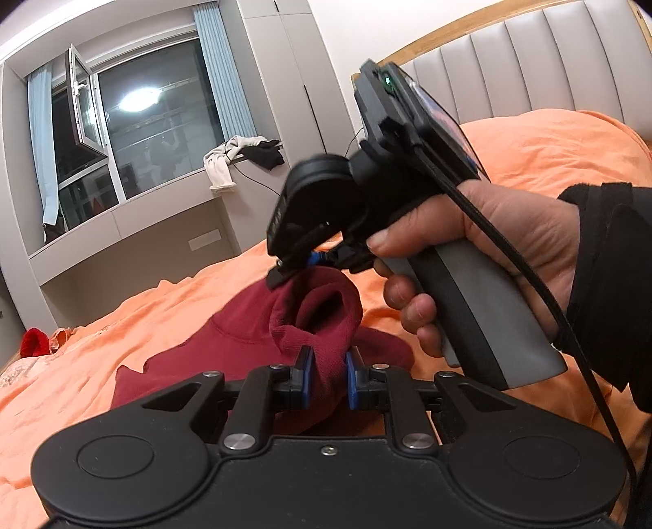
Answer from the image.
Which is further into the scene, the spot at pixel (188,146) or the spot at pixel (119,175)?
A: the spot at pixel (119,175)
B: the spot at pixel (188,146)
B
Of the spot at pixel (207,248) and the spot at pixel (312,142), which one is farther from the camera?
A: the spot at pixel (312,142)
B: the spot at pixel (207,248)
B
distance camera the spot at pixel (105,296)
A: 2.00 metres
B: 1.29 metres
A
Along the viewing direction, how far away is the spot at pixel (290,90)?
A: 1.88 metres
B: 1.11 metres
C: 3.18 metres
A
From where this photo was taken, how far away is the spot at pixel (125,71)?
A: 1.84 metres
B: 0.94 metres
A
